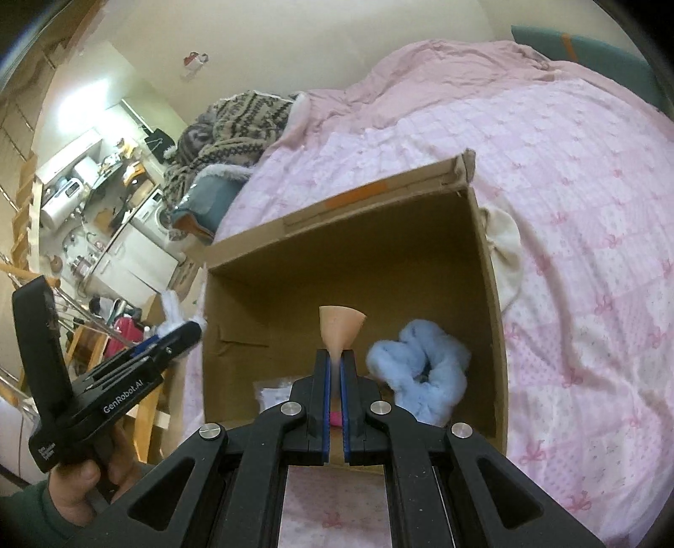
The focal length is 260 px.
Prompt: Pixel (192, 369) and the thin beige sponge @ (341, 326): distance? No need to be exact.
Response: approximately 42 cm

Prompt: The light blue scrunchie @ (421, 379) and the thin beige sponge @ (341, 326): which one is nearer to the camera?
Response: the thin beige sponge

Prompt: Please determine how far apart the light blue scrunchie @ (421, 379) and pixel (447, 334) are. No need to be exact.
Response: approximately 6 cm

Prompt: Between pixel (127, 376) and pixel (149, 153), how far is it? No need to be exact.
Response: approximately 338 cm

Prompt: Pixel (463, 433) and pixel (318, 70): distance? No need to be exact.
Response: approximately 171 cm

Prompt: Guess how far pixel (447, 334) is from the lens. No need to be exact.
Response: approximately 22 cm

